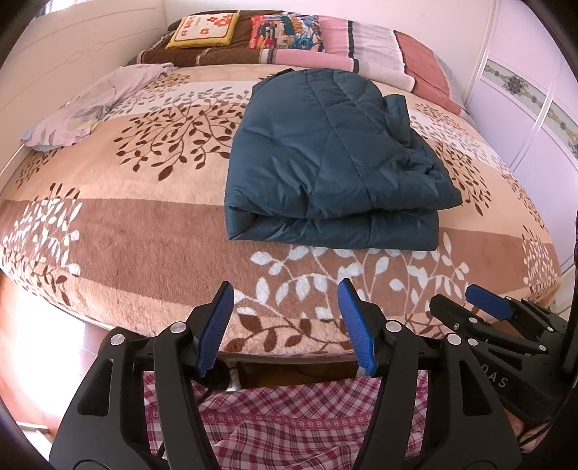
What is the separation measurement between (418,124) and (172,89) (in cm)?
75.3

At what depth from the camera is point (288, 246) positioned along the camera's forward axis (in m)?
0.24

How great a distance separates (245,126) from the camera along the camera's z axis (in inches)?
9.40

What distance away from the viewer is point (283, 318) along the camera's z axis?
0.20m

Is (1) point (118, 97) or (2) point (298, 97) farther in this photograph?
(1) point (118, 97)

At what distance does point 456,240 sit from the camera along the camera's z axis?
0.915ft

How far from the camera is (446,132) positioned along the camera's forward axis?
559mm

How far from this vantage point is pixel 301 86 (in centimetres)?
25.1

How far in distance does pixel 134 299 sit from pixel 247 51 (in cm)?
98.5

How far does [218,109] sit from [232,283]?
1.279 feet

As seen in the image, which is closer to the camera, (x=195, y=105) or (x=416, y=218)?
(x=416, y=218)

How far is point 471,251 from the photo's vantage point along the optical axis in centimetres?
27.0

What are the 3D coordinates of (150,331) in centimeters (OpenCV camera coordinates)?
(-13.4, 9.7, 17.5)

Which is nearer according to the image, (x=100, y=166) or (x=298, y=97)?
(x=298, y=97)

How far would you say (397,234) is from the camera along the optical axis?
8.94 inches

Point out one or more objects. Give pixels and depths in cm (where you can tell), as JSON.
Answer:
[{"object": "pale floral cloth", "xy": [94, 105]}, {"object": "bed", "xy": [144, 231], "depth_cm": 22.9}]

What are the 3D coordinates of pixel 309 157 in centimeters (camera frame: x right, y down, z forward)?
(2.3, -7.5, 21.0)

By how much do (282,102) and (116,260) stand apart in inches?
10.93
